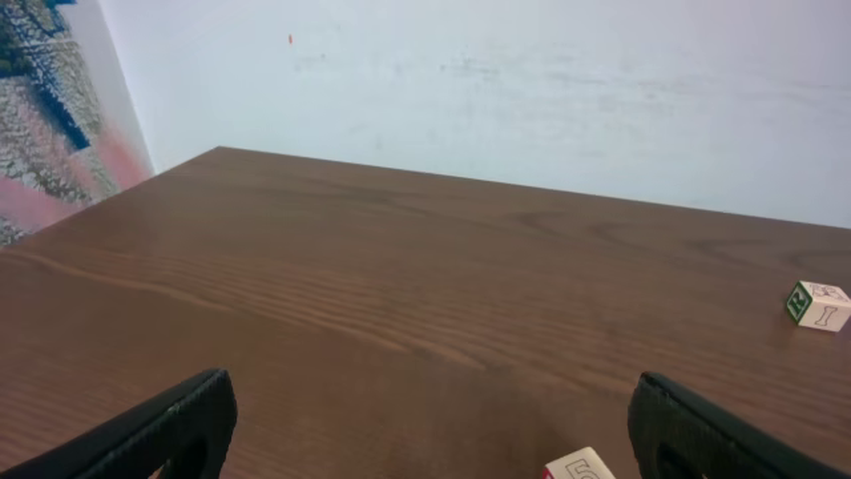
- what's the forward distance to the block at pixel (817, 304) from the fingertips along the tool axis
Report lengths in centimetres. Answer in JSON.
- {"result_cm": 22.9}
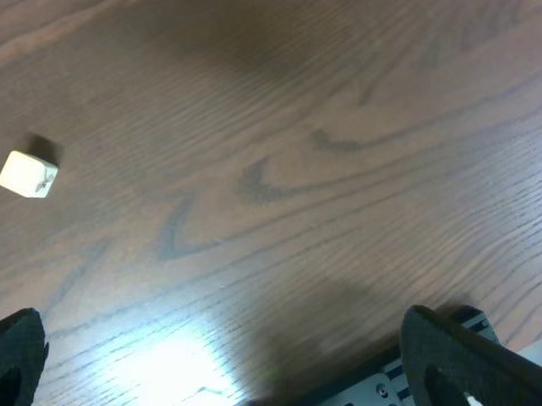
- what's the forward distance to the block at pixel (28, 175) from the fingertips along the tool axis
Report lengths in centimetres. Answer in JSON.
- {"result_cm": 20.5}
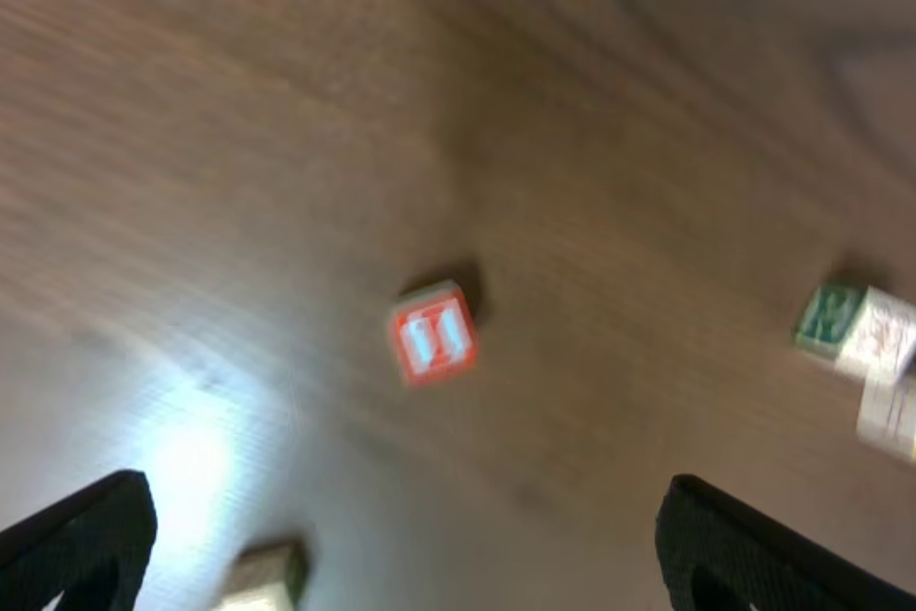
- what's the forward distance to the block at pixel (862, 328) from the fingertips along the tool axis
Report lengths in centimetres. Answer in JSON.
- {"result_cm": 13.9}
